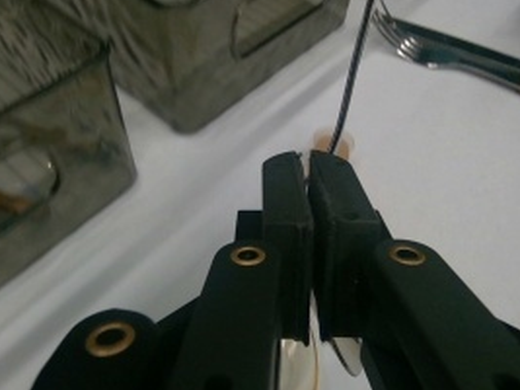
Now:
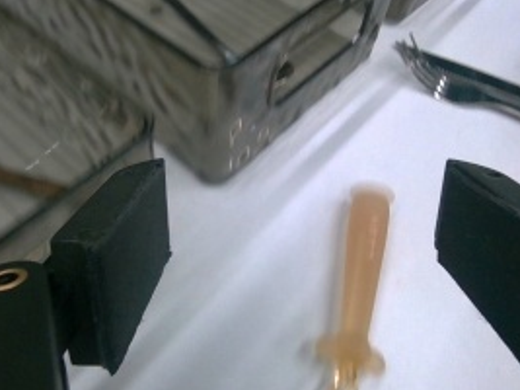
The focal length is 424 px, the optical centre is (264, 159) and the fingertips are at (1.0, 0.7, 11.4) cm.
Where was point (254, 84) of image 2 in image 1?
[214, 30]
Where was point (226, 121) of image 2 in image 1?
[189, 66]
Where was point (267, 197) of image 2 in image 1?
[236, 145]
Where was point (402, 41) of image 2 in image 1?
[375, 9]
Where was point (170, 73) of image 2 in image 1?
[135, 18]
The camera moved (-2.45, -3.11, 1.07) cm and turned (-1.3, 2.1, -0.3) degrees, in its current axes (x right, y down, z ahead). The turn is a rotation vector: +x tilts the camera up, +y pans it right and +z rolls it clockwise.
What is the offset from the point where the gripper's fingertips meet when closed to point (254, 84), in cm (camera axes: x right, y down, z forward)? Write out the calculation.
In image 1: (214, 30)
Lens distortion: small
Corrected for the turn = (214, 30) rotated by (1.3, -2.1, 0.3) degrees = (198, 18)
Parallax in y = 18 - 84 = -66 px
Pixels from centre = 18 - 159 = -141 px
Depth = (focal length * move down - pixels from centre * move ahead) / parallax = (424 * (-3.11) - (-141) * 1.07) / (-66) = (-1318.64 - (-150.87)) / (-66) = -1167.77 / (-66) = 17.7 cm
Right of the camera = (x - centre x) * depth / focal length = (254 - 264) * 17.7 / 424 = -0.4 cm
Down from the camera = (y - centre y) * depth / focal length = (84 - 159) * 17.7 / 424 = -3.1 cm
From the fingertips = (right, down, depth) - fingertips = (-0.4, -3.1, 17.7) - (1.0, 0.7, 11.4) = (-1.4, -3.8, 6.3) cm
If I closed now, would that point be between the fingertips? no
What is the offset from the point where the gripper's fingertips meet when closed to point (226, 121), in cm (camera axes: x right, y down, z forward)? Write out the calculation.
In image 1: (189, 66)
Lens distortion: small
Corrected for the turn = (189, 66) rotated by (1.3, -2.1, 0.3) degrees = (173, 55)
Parallax in y = 55 - 121 = -66 px
Pixels from centre = 55 - 159 = -104 px
Depth = (focal length * move down - pixels from centre * move ahead) / parallax = (424 * (-3.11) - (-104) * 1.07) / (-66) = (-1318.64 - (-111.28)) / (-66) = -1207.36 / (-66) = 18.3 cm
Right of the camera = (x - centre x) * depth / focal length = (226 - 264) * 18.3 / 424 = -1.6 cm
Down from the camera = (y - centre y) * depth / focal length = (121 - 159) * 18.3 / 424 = -1.6 cm
From the fingertips = (right, down, depth) - fingertips = (-1.6, -1.6, 18.3) - (1.0, 0.7, 11.4) = (-2.6, -2.3, 6.9) cm
If I closed now, would that point be between the fingertips? no
